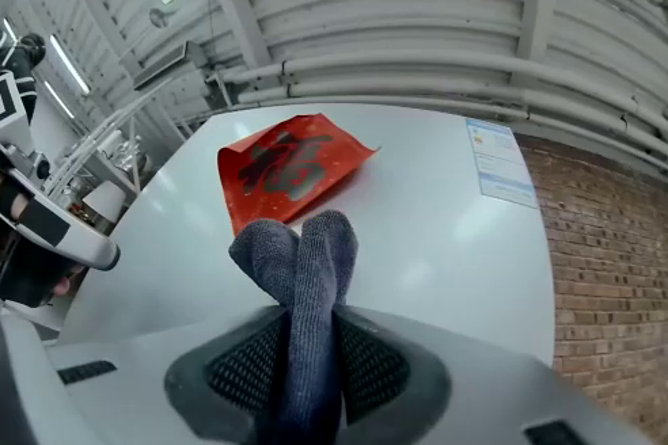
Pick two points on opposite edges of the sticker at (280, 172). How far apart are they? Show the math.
True span ≈ 15.1 cm
Edges: (224, 198), (356, 138)
Apparent span = √((356 − 224)² + (198 − 138)²) = 145 px
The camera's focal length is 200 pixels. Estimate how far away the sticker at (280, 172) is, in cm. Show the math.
Depth = focal length × true span / apparent span = 200 × 15.1 / 145 = 20.8 cm
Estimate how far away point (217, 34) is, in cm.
142.4
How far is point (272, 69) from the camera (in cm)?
121.1
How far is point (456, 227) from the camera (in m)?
0.141
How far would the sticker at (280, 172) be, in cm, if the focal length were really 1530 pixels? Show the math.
Depth = focal length × true span / apparent span = 1530 × 15.1 / 145 = 159.3 cm
